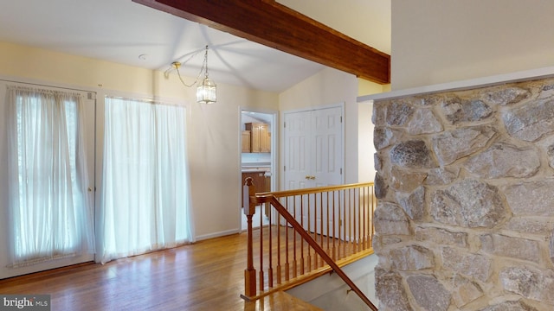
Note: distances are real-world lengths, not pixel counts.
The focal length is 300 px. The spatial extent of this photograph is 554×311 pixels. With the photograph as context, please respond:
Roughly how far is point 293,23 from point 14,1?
7.89ft

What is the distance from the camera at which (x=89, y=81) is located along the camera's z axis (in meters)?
3.51

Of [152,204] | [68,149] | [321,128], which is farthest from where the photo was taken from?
[321,128]

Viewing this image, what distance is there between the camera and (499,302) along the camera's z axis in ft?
4.58

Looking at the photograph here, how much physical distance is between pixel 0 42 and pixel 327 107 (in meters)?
3.95

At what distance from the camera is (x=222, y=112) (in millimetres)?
4711

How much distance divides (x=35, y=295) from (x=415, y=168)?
332cm

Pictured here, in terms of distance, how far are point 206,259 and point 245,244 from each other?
78 cm

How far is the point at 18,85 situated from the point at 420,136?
3.76 metres

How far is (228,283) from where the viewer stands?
2971 mm

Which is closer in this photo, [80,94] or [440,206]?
[440,206]

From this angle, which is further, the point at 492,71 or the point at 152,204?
the point at 152,204

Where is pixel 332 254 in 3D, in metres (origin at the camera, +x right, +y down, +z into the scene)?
(0.65, 1.16, 3.50)

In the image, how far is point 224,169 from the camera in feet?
15.5

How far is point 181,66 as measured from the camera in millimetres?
3996

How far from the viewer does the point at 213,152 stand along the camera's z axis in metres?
4.60

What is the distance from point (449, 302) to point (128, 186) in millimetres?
3536

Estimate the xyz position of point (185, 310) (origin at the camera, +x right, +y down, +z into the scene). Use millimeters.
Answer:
(-747, 1270, 2451)

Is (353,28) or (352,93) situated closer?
(353,28)

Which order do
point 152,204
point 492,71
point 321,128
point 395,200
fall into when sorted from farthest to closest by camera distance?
point 321,128, point 152,204, point 395,200, point 492,71

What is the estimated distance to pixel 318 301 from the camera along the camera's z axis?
125 inches

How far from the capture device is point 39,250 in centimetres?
317

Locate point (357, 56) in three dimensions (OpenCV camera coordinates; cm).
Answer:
(104, -128, 386)
